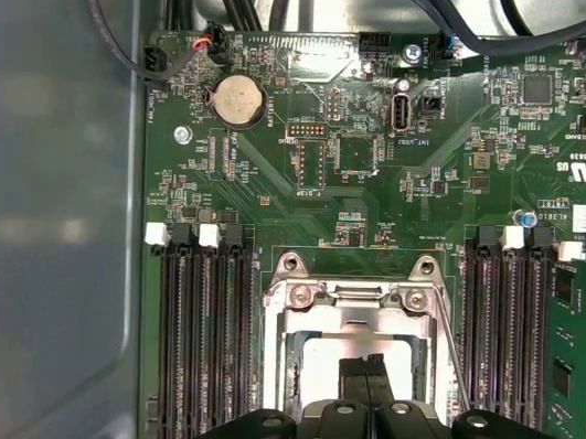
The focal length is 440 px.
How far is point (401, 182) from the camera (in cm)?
18.0
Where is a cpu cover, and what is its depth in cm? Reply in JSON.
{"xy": [358, 308], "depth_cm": 17.4}
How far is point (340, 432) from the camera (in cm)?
9.5
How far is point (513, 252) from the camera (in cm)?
16.9
